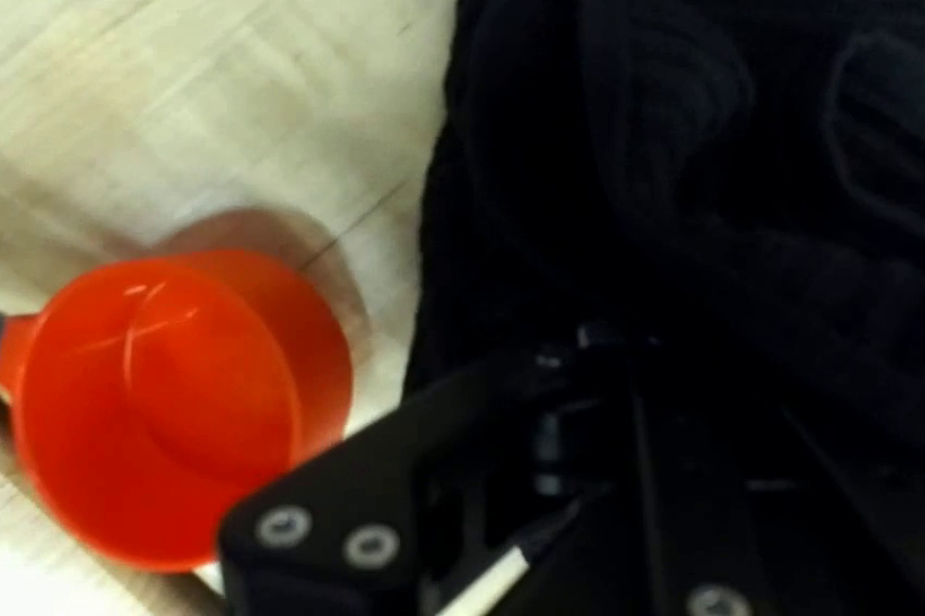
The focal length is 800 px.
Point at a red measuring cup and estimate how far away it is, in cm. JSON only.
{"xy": [171, 373], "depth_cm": 19.2}
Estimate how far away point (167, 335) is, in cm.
19.1
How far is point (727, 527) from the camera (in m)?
0.078
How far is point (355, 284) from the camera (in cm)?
19.6
